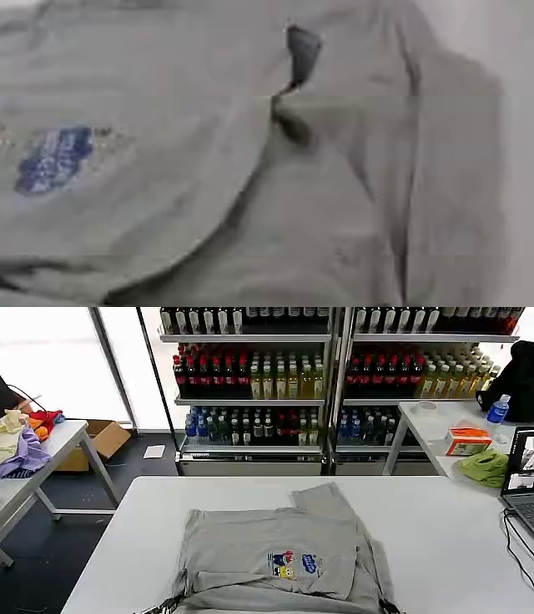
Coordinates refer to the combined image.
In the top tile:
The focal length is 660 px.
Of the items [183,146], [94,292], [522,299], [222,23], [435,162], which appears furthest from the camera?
[222,23]

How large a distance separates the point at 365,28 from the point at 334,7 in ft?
0.135

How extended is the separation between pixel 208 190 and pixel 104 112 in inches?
4.22

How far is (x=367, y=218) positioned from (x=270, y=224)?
4.3 centimetres

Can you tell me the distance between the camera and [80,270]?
0.286 m

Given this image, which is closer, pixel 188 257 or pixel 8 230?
pixel 188 257

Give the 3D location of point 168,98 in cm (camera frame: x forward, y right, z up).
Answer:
(39.1, -5.3, 3.0)

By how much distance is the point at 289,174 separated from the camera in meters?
0.314

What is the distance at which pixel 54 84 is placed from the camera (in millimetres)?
430

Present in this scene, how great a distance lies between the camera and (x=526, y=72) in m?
0.352

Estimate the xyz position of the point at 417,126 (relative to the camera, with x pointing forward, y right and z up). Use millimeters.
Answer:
(325, 76, 13)

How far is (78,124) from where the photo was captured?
15.09 inches

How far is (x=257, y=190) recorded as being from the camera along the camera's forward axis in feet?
1.018

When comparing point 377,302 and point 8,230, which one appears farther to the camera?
point 8,230

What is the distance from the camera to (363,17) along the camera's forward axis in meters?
0.428

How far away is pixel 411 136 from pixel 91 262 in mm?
156

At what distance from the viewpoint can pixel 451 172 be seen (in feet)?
0.967
